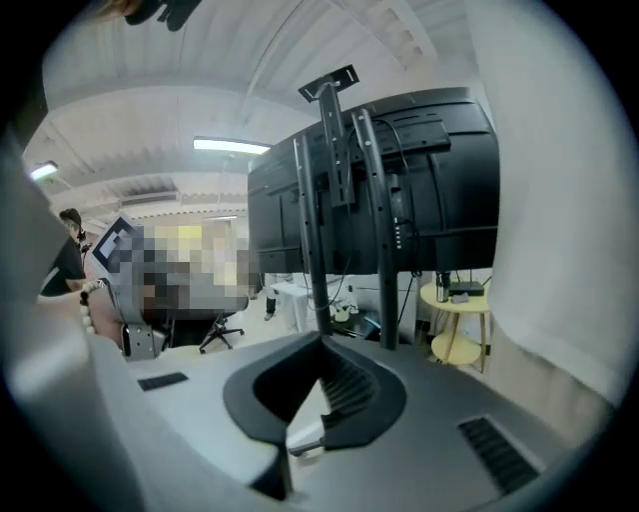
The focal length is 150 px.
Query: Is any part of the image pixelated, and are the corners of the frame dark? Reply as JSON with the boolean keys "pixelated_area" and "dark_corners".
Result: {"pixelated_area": true, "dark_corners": true}
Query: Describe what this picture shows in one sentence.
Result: A fisheye view of an indoor workspace shows the back of a large black screen on a stand, a small yellow side table, a pale curtain-like sheet on the right, and a person at the left, with part of the scene pixelated.
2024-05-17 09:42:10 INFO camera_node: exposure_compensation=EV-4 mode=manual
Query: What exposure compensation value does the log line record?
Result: The log line records an exposure compensation of EV-4.
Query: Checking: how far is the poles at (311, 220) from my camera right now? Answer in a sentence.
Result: The estimated depth of the poles at (311, 220) from the camera is 44.9 centimetres.
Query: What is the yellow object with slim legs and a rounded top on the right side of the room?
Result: It is a small side table.
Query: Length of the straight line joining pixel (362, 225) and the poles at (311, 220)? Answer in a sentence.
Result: Going straight from pixel (362, 225) to the poles at (311, 220) covers 16.6 centimetres.
